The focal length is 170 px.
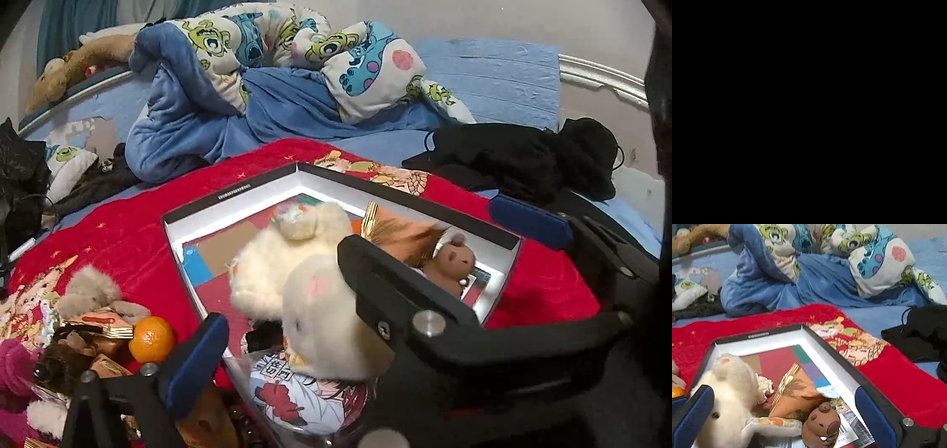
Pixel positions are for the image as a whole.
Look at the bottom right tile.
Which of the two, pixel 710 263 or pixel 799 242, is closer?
pixel 799 242

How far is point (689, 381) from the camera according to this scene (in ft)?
0.80

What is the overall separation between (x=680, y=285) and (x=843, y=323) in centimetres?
120.5

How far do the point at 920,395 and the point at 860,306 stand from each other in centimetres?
63.3

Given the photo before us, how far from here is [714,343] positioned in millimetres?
323

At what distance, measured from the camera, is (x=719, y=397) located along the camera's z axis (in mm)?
113

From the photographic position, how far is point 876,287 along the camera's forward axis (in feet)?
2.40

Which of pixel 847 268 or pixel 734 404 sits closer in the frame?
pixel 734 404

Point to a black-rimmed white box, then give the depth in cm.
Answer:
(828,348), 27.2 cm

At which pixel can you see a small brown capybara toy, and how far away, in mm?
(822, 425), 118 mm

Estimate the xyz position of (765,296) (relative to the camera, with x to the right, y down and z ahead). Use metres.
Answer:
(-0.206, -0.187, 0.763)

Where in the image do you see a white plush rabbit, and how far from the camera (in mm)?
(730, 406), 112 mm

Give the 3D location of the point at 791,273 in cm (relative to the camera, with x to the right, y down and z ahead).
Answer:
(-8.1, -30.8, 78.5)

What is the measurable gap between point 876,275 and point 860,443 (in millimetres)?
732

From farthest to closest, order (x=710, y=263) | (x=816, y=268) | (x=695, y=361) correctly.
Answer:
(x=710, y=263), (x=816, y=268), (x=695, y=361)

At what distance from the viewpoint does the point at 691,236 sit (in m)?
0.93

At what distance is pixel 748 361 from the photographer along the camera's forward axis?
11.66 inches

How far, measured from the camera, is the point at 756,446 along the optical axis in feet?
0.41

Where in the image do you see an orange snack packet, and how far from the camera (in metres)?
(798,392), 0.143 metres

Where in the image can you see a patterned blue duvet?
[812,255]

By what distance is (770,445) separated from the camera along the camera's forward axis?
0.417 feet

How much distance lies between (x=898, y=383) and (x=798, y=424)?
158 mm
